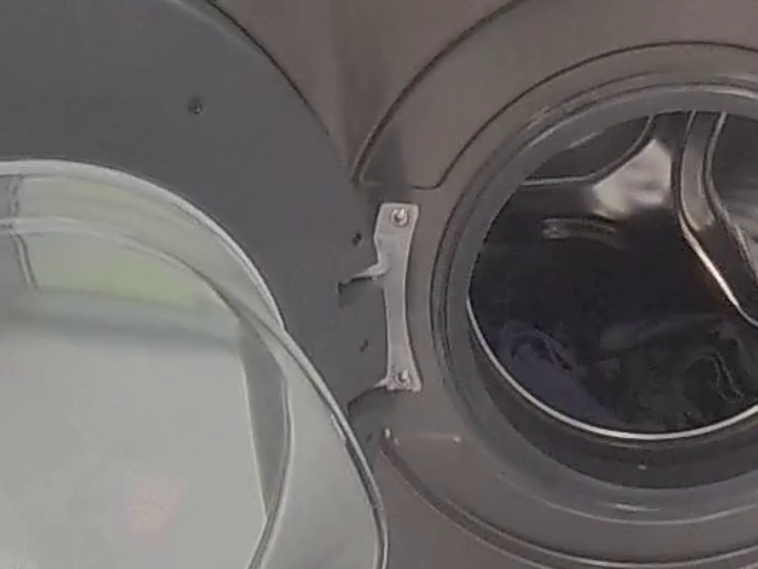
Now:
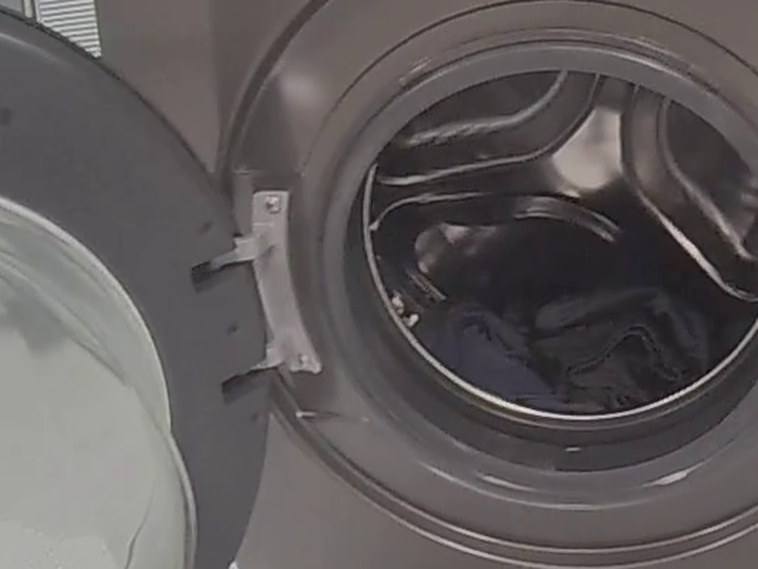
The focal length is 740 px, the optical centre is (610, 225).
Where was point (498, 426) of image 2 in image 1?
[570, 444]
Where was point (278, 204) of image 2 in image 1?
[406, 217]
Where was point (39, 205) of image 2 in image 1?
[208, 207]
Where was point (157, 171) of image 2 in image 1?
[319, 177]
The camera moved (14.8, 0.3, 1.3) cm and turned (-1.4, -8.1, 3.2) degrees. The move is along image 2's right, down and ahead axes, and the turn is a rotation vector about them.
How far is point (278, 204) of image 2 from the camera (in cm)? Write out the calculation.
Same point in image 1: (406, 217)
Lens distortion: too large to triangulate
Depth by eye ≈ 44.4 cm
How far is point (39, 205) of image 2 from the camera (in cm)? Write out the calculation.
Same point in image 1: (208, 207)
Lens distortion: too large to triangulate
Depth by eye ≈ 30.6 cm
